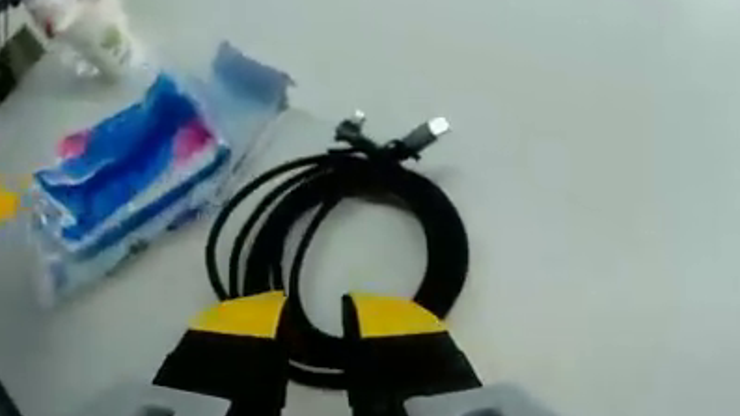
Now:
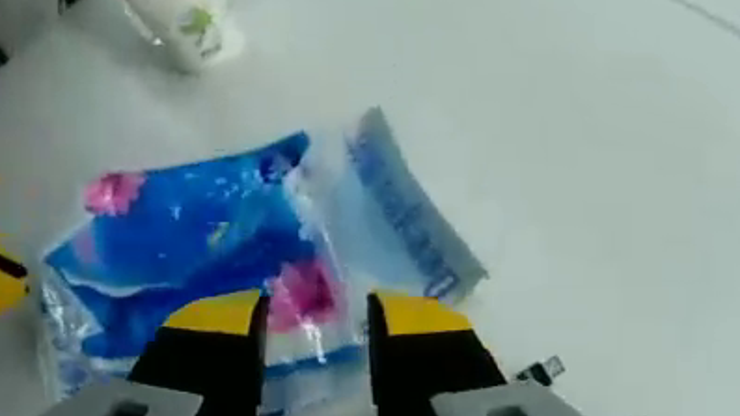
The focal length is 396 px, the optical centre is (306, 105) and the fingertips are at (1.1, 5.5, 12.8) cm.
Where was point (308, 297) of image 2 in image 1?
[195, 139]
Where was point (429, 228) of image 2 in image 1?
[261, 79]
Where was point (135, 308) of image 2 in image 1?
[96, 191]
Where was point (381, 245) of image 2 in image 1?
[238, 98]
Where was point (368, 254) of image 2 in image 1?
[229, 106]
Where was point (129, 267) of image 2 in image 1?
[88, 165]
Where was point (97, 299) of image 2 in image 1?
[71, 193]
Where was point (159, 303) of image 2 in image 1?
[112, 178]
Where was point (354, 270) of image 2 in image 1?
[222, 117]
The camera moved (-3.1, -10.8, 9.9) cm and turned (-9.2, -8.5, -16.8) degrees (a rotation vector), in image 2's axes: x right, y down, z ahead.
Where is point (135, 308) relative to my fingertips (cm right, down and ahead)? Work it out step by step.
Same point in image 1: (96, 191)
Lens distortion: too large to triangulate
Depth by eye ≈ 14.4 cm
Right of the camera ≈ -7.5 cm
Down from the camera ≈ 8.9 cm
From the fingertips = (right, down, depth) − fingertips = (-7.5, 8.9, 14.4) − (1.1, 5.5, 12.8) = (-8.6, 3.4, 1.6) cm
Is that point where the fingertips would close? no
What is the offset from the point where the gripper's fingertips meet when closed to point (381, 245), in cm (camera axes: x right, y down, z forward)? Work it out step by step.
Same point in image 1: (238, 98)
Lens distortion: small
Corrected for the turn = (238, 98) rotated by (9.2, 8.5, 16.8) degrees = (310, 24)
Disparity in y = 24 − 245 = -221 px
Pixels from centre = 24 − 105 = -81 px
Depth = (focal length × move down − pixels from centre × move ahead) ÷ disparity = (396 × (-10.8) − (-81) × 9.9) ÷ (-221) = (-4276.8 − (-801.9)) ÷ (-221) = -3474.9 ÷ (-221) = 15.7 cm
Right of the camera ≈ 3.1 cm
Down from the camera ≈ 5.9 cm
From the fingertips = (right, down, depth) − fingertips = (3.1, 5.9, 15.7) − (1.1, 5.5, 12.8) = (2.0, 0.4, 2.9) cm
Is that point where the fingertips would close? no
